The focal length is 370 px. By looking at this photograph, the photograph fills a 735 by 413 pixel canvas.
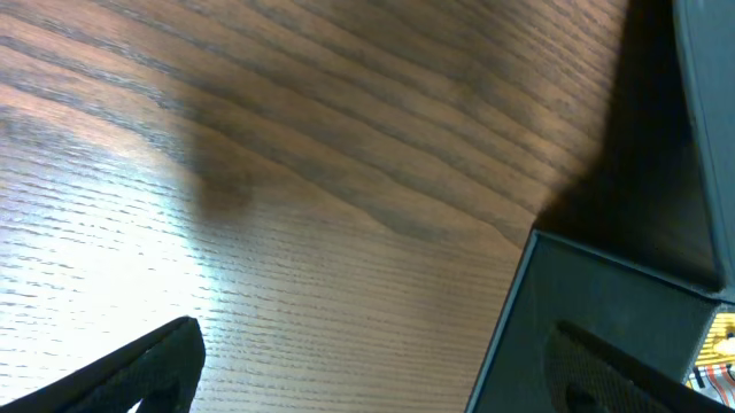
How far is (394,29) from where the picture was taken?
0.476ft

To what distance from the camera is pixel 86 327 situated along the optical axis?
0.135m

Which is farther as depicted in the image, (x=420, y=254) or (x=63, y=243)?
(x=420, y=254)

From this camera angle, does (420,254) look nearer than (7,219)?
No

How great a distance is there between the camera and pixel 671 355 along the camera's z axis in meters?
0.129

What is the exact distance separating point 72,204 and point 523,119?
183 millimetres

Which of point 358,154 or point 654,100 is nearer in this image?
point 358,154

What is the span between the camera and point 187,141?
0.432 feet

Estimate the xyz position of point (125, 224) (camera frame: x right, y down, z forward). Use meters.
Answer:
(-0.087, 0.006, 0.131)

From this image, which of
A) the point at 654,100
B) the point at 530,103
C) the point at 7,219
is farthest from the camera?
the point at 654,100

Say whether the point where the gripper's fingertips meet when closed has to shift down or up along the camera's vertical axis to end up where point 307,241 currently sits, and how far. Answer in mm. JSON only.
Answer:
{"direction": "up", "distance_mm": 19}

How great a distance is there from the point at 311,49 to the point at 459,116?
0.224 feet

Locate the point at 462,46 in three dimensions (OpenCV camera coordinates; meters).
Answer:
(0.038, -0.067, 0.155)

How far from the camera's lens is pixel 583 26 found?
17.2cm

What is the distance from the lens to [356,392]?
0.587 ft

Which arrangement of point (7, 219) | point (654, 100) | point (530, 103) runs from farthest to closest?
point (654, 100), point (530, 103), point (7, 219)

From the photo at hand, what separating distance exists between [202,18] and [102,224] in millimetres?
79

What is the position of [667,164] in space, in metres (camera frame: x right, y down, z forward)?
(0.169, -0.024, 0.209)

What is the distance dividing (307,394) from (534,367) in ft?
0.354

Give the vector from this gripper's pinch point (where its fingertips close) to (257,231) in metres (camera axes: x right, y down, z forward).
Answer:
(-0.043, -0.024, 0.051)

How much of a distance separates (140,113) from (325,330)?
0.112 m

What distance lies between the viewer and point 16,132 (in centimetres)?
11.6

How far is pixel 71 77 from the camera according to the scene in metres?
0.117

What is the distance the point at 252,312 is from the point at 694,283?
16.4cm

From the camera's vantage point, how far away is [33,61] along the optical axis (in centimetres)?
11.3

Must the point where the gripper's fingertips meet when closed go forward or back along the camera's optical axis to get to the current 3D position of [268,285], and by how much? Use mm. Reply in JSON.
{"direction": "forward", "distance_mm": 58}

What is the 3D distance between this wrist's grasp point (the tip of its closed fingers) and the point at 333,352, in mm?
83
